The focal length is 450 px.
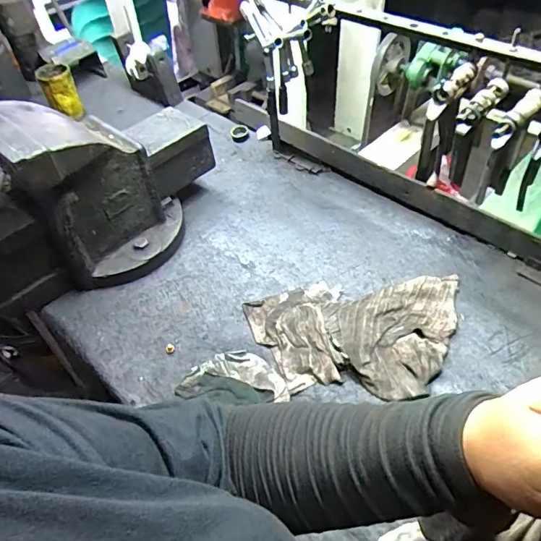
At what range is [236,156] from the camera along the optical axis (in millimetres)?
1014

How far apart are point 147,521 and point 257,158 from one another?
2.833 feet

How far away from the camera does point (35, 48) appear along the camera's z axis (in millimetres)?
1269

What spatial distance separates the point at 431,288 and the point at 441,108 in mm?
274

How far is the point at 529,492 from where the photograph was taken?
0.181m

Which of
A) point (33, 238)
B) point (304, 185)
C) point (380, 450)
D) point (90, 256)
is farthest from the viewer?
point (304, 185)

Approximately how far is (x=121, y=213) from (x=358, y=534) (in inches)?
22.42

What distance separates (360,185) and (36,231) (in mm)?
597

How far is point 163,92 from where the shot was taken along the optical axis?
1.126 m

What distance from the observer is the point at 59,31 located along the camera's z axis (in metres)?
2.325

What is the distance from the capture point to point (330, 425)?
0.970 feet

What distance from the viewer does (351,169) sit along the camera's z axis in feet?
3.031

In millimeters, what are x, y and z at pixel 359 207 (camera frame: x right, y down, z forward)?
(172, -122, 876)

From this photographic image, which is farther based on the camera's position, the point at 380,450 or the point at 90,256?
the point at 90,256

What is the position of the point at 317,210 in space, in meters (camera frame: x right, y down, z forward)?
(0.091, -0.115, 0.873)

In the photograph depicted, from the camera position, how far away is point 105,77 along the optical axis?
130.2 centimetres

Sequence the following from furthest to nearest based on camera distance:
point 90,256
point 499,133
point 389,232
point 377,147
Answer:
point 377,147 > point 389,232 > point 90,256 > point 499,133

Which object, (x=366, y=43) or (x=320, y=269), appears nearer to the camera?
(x=320, y=269)

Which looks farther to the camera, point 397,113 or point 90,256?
point 397,113

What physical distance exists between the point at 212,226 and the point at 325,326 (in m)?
0.324

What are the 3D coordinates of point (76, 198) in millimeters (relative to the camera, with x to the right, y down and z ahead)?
(-279, -103, 651)

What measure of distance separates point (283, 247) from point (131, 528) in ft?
2.066

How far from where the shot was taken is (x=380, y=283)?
0.743 meters
